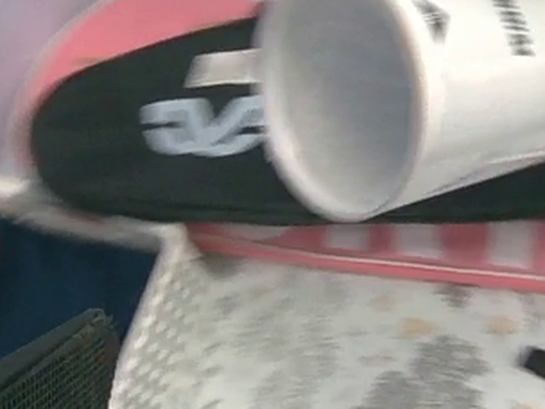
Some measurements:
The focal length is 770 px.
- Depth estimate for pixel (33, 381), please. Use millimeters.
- 113 mm
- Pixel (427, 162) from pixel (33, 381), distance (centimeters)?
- 10.7 cm
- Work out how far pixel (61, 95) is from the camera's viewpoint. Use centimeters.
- 62.8 cm
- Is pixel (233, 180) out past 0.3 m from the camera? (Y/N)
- Y
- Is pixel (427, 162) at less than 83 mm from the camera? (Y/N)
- N
